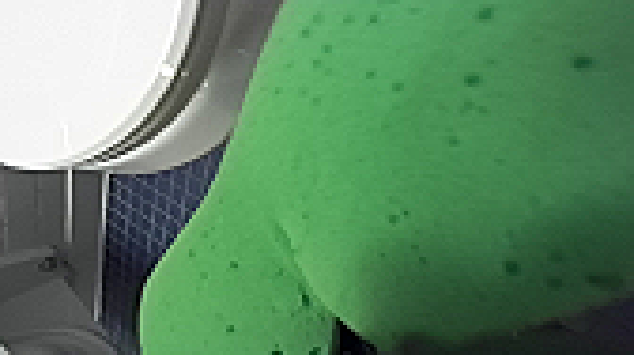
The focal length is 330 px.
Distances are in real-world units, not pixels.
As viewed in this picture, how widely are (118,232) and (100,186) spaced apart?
157 mm

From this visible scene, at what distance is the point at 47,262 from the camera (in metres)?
0.94

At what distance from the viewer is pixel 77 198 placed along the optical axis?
959 mm

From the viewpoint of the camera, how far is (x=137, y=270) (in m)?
1.04

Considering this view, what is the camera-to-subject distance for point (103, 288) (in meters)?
1.17

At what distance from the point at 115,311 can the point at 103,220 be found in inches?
14.04

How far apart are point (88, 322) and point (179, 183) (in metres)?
0.49

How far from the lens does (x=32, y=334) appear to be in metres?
0.87

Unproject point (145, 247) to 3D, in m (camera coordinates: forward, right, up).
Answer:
(0.993, -0.492, -0.202)

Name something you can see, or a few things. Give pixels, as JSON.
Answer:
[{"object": "bright green sponge", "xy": [424, 171]}, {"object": "white lid", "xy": [84, 77]}]

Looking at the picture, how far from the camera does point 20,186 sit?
2.736ft

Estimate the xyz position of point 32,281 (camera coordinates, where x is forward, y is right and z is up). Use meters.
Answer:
(0.929, -0.784, -0.287)

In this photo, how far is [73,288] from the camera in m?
1.07

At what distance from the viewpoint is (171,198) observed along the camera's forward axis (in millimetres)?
888

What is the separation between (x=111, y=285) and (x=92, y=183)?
39.9cm
